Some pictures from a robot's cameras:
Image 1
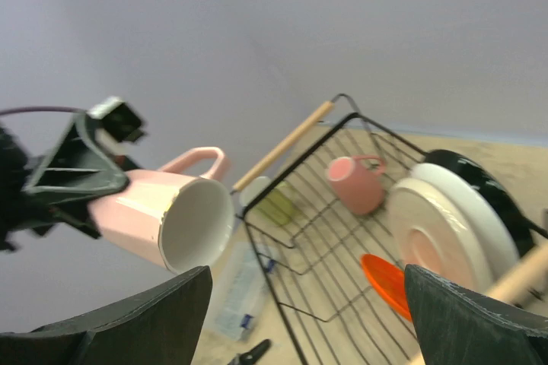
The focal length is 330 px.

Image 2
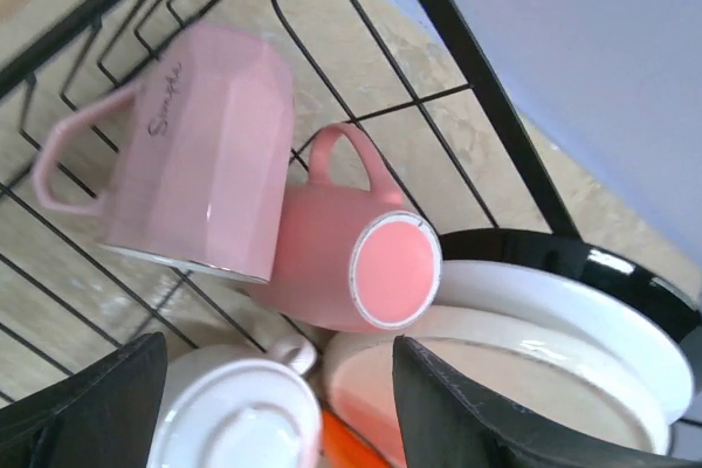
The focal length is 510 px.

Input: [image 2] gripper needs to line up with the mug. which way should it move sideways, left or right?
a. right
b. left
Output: b.
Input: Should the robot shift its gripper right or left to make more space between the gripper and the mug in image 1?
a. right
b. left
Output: a.
